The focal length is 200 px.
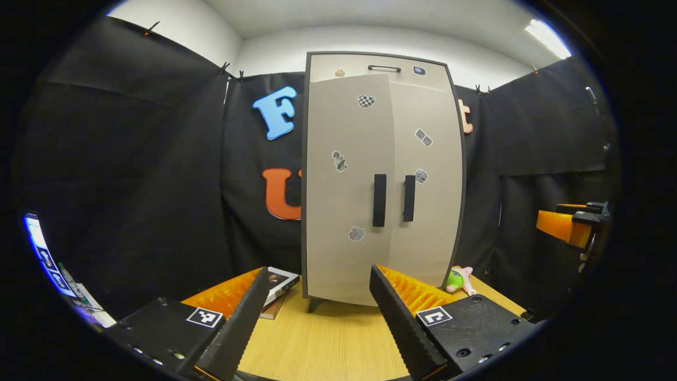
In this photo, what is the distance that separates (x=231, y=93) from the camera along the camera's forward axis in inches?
36.43

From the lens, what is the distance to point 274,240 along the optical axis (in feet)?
3.38

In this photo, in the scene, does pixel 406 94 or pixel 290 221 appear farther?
pixel 290 221

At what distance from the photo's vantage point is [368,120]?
47.2 cm

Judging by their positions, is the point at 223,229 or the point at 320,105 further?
the point at 223,229

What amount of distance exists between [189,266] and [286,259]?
55.2cm

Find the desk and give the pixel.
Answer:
[327,347]

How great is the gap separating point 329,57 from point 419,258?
81.2cm

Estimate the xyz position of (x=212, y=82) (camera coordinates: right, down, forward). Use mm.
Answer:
(-668, -656, 761)

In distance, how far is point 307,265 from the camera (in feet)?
1.90

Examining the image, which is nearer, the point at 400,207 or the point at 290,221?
the point at 400,207

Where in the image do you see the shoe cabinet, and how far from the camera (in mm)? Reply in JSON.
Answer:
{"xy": [381, 174], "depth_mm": 476}

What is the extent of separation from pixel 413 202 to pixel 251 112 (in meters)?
1.00

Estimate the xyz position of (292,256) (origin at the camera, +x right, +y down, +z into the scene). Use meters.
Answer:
(-0.258, 0.432, 1.063)

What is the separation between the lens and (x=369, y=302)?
21.44 inches

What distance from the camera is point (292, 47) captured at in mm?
1252

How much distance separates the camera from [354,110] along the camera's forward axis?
1.569ft

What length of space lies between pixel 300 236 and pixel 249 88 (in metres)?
1.03

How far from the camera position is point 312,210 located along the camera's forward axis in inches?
21.60
